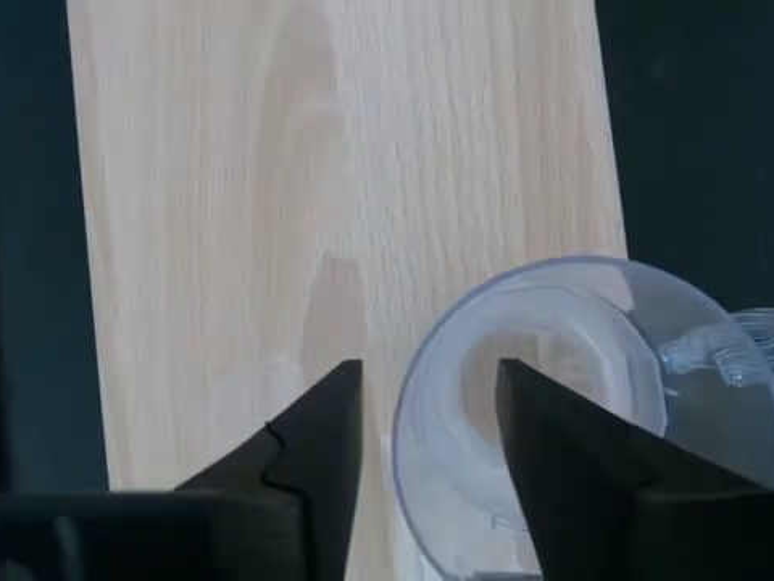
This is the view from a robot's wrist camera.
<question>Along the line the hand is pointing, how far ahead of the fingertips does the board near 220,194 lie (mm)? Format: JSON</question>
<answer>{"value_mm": 99}</answer>
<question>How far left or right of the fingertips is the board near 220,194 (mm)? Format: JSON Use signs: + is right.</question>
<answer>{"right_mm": -72}</answer>
